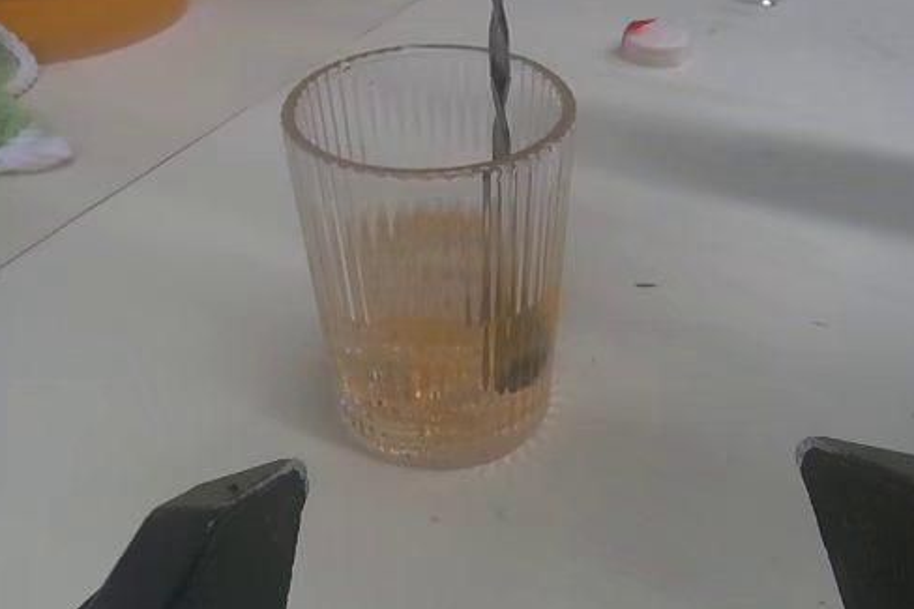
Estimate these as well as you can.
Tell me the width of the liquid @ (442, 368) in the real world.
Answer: 6 cm
